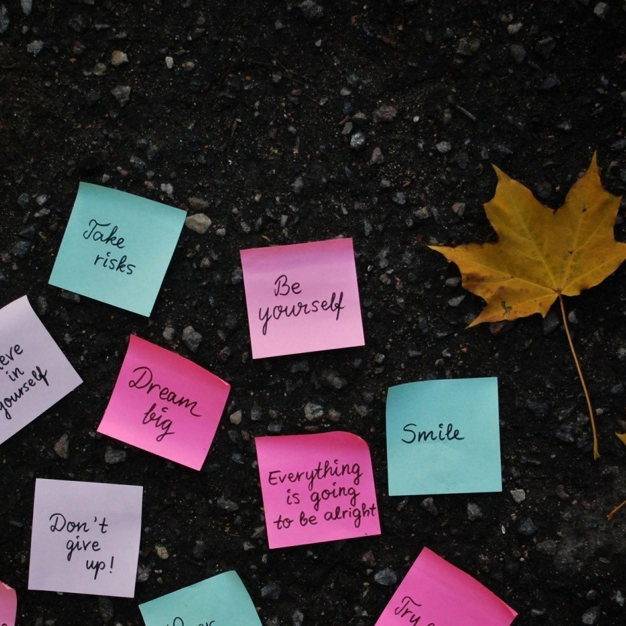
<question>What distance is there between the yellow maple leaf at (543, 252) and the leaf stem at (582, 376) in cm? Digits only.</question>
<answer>8.8</answer>
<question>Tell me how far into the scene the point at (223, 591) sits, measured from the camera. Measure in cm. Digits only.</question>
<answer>51.6</answer>
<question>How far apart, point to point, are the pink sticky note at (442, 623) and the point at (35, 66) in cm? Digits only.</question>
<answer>47.2</answer>
